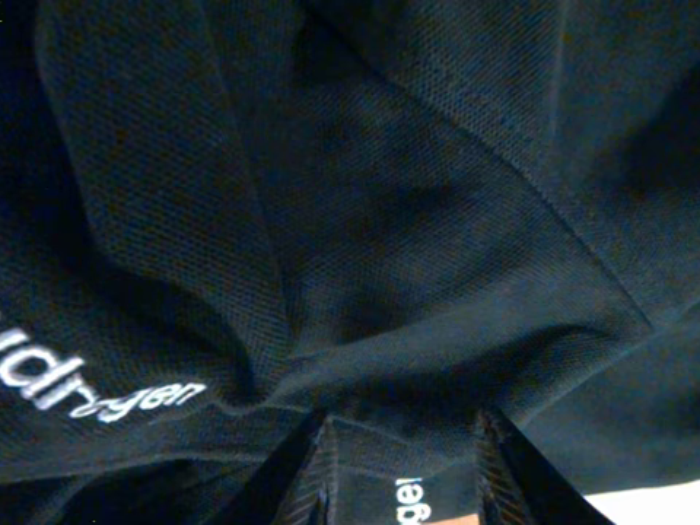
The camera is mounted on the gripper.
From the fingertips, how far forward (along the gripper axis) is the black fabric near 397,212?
About 0.9 in.
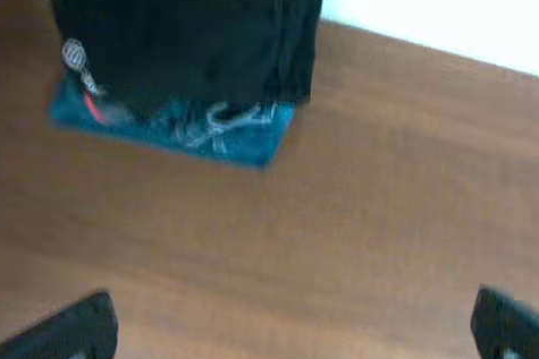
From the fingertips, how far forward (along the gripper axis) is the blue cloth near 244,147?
About 13.7 in.
